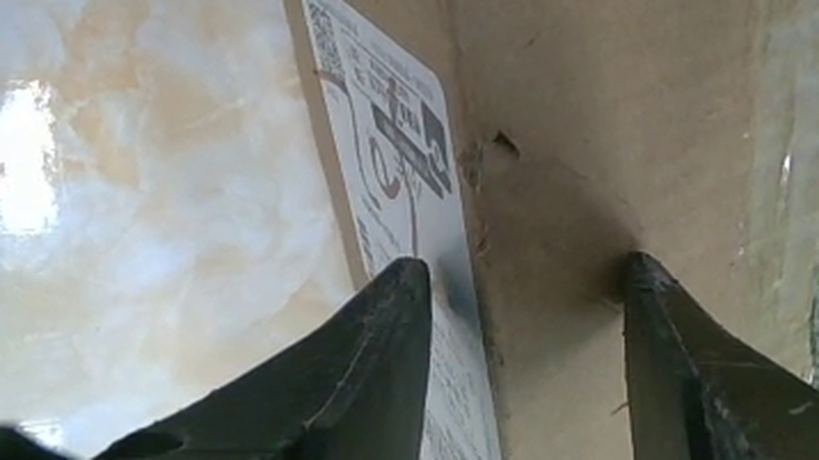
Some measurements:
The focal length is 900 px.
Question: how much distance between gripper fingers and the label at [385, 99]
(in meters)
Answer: Around 0.037 metres, I'd say.

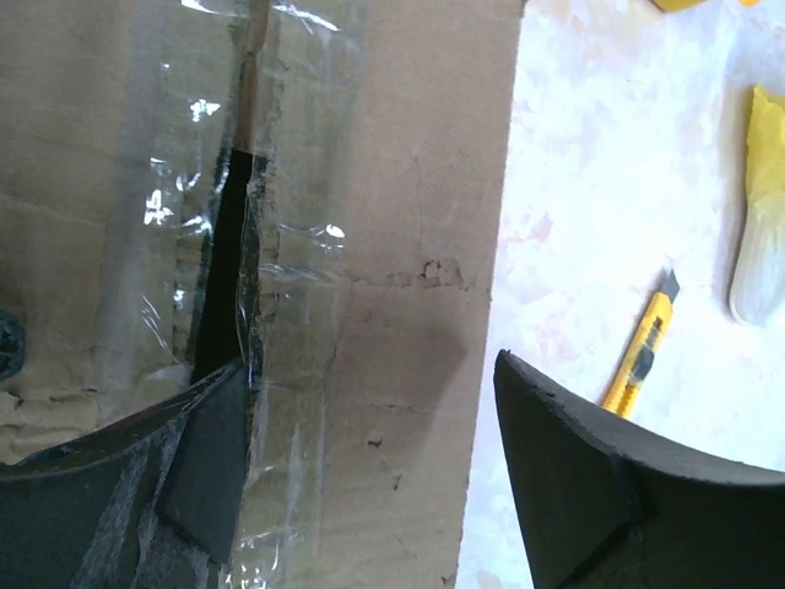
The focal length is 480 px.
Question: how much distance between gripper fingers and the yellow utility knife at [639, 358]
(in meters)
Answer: Around 0.273 metres, I'd say.

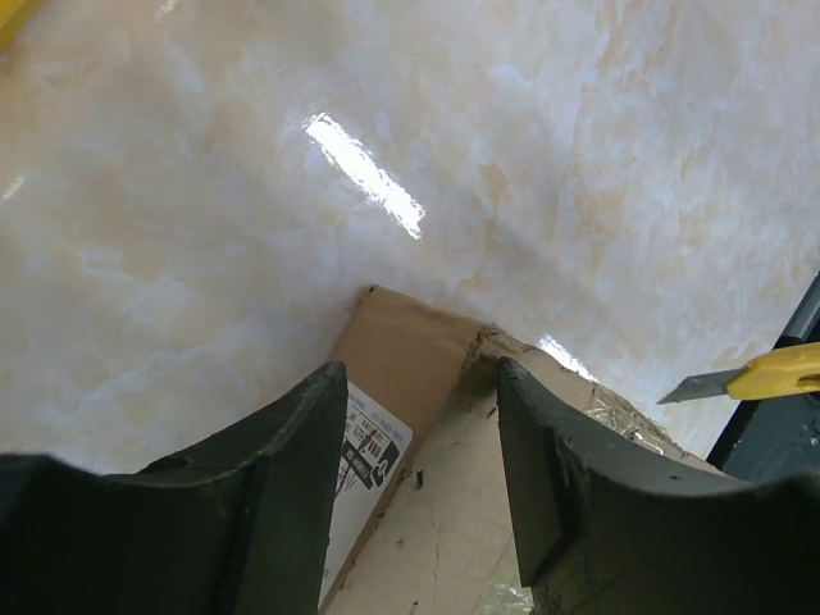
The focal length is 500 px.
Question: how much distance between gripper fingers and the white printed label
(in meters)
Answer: Around 0.029 metres, I'd say.

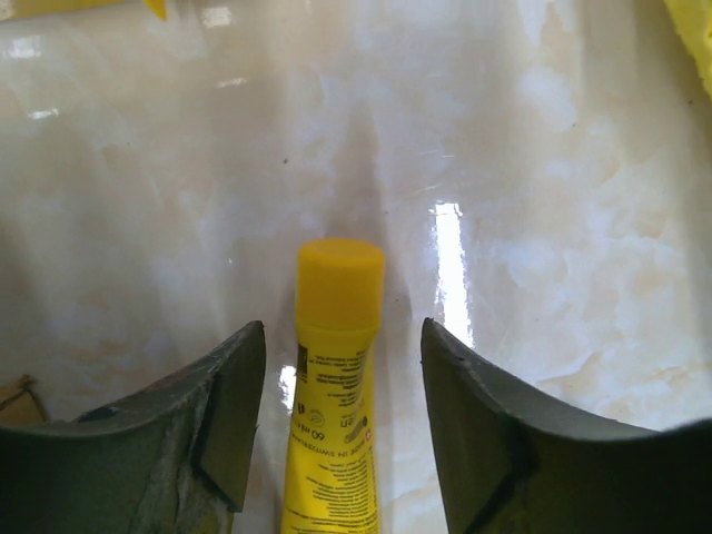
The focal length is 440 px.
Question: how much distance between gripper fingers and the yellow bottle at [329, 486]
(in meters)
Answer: Around 0.056 metres, I'd say.

